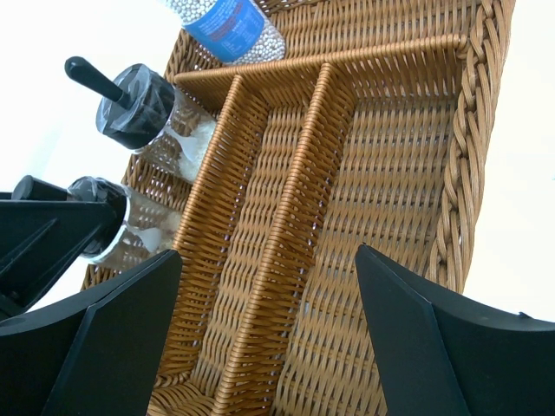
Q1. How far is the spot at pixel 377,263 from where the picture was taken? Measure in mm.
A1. About 118 mm from the camera.

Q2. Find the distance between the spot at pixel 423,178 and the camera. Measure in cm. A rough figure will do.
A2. Its depth is about 22 cm.

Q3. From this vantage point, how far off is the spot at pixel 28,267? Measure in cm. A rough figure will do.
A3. Somewhere near 19 cm.

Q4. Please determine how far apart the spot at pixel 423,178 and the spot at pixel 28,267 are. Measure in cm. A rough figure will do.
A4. I get 24 cm.

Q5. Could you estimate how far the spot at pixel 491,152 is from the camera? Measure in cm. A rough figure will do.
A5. Close to 21 cm.

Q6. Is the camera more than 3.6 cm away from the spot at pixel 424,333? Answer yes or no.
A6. yes

